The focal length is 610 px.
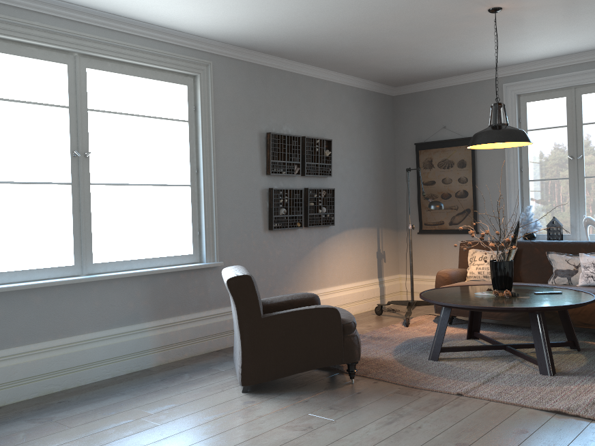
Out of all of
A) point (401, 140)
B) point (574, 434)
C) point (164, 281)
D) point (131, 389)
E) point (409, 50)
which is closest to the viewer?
point (574, 434)

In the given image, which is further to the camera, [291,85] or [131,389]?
[291,85]

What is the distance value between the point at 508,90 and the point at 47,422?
5.71 meters

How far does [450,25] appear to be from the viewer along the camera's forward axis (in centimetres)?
515

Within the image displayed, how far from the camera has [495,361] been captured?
4.65 m

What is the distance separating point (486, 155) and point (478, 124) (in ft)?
1.23

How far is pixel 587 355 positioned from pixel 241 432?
291 cm

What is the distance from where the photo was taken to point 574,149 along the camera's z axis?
6449 millimetres

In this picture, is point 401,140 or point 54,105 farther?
point 401,140

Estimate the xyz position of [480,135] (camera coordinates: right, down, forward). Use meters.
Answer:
(1.41, -0.68, 4.70)

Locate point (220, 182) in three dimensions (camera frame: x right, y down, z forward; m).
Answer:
(-0.70, -0.37, 5.45)

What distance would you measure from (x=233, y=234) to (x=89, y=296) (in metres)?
1.53

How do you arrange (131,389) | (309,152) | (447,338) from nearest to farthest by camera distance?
(131,389) → (447,338) → (309,152)

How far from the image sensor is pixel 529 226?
21.8ft

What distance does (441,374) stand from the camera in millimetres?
4329

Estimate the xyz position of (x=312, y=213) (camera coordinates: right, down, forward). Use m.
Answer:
(0.16, -0.10, 6.37)

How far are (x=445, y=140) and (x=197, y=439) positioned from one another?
5.15 metres

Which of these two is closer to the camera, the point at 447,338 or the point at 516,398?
the point at 516,398

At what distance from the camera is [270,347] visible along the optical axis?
158 inches

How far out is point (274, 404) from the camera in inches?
149

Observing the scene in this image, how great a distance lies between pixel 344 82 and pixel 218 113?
2058 mm

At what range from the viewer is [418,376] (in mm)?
4278

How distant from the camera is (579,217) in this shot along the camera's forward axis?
646 centimetres
